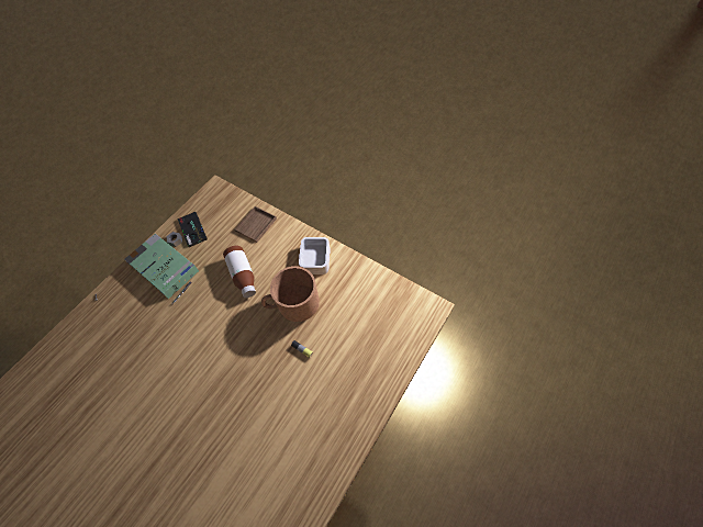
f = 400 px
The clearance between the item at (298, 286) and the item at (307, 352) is 2 inches.
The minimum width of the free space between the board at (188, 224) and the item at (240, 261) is 3 inches.
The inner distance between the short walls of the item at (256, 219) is 3 inches.
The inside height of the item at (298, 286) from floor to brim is 3 inches.
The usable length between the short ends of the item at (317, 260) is 3 inches.
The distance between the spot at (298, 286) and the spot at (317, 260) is 3 inches.
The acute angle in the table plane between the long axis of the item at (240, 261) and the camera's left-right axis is 64°.
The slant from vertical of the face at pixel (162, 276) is 90°.
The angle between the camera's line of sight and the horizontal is 60°.
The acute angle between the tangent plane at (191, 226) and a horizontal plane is 0°.
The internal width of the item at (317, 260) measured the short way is 2 inches.
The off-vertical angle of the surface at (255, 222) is 90°.
